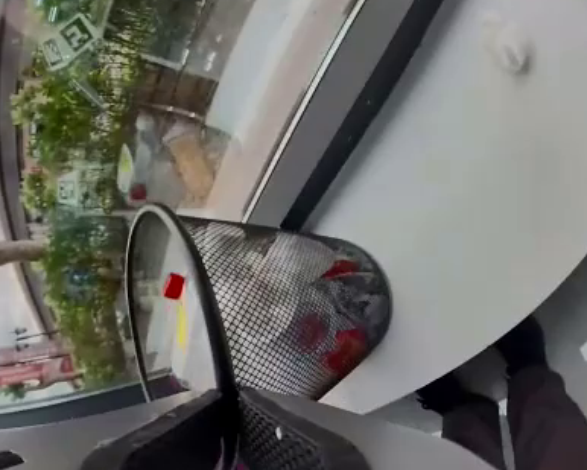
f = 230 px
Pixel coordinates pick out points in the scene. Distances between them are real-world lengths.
Estimate the distance that separates pixel 303,429 and pixel 352,98. Use a full sentence.
Taking depth into account, pixel 303,429 and pixel 352,98 are 316mm apart.

I need the actual distance from pixel 332,231 to pixel 371,225, not the on-screen one. Use a full sentence.
The Euclidean distance from pixel 332,231 to pixel 371,225 measures 60mm.

What's the camera depth reading for pixel 431,317? Use a full sentence.
From the viewpoint of this photo, pixel 431,317 is 247mm away.

